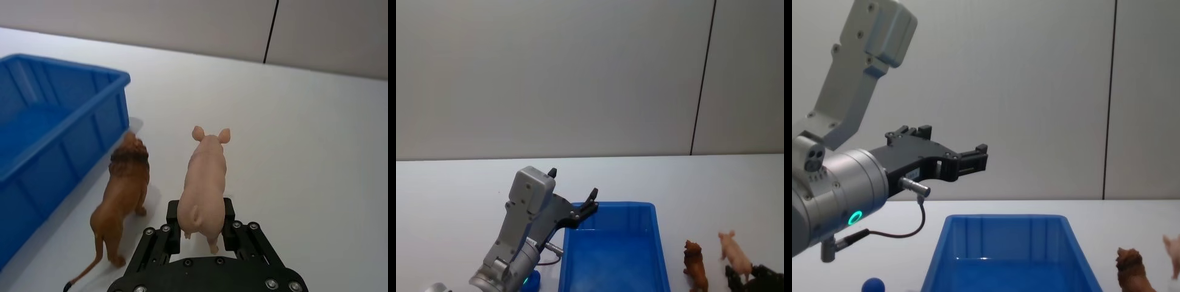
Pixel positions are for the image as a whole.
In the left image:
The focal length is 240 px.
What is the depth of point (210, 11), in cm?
47.5
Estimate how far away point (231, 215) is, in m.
0.15
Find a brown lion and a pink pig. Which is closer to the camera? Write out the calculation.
Brown lion: pixel (124, 191), depth ≈ 18.2 cm
Pink pig: pixel (206, 176), depth ≈ 16.0 cm
Comparison: 16.0 < 18.2
Closer to the camera: pink pig
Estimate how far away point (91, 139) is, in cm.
24.8
